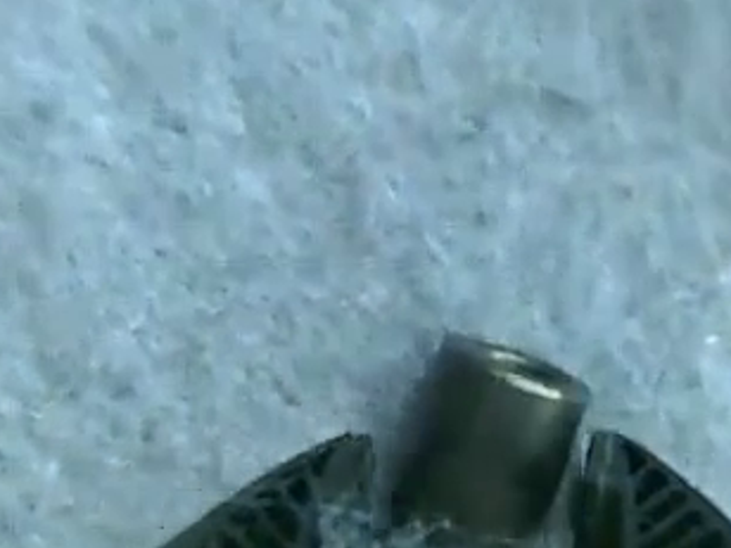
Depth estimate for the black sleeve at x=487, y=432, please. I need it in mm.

110 millimetres.

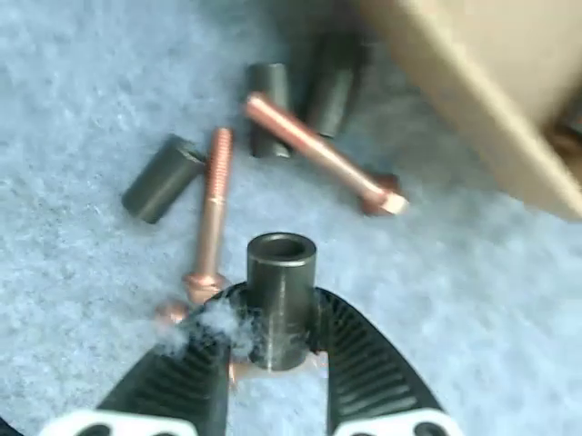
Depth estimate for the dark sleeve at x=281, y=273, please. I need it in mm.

102 millimetres.

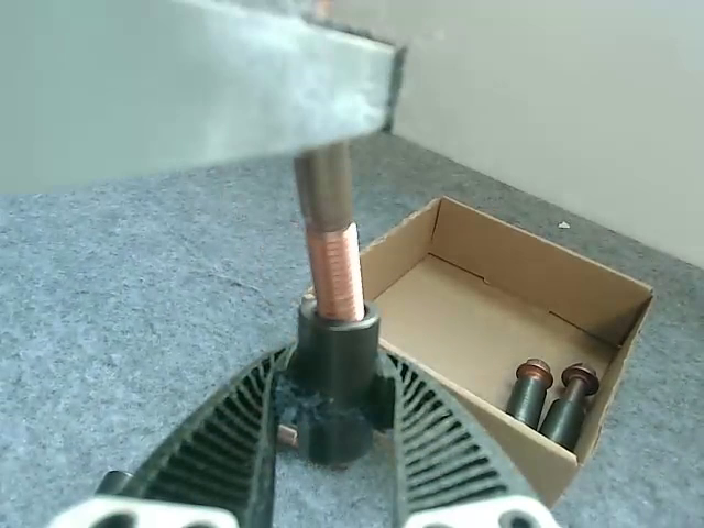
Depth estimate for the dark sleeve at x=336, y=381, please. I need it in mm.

107 millimetres.

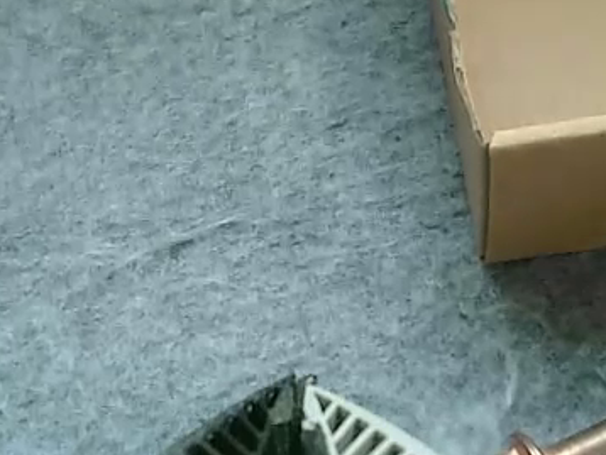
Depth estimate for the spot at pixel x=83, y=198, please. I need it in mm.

232 millimetres.

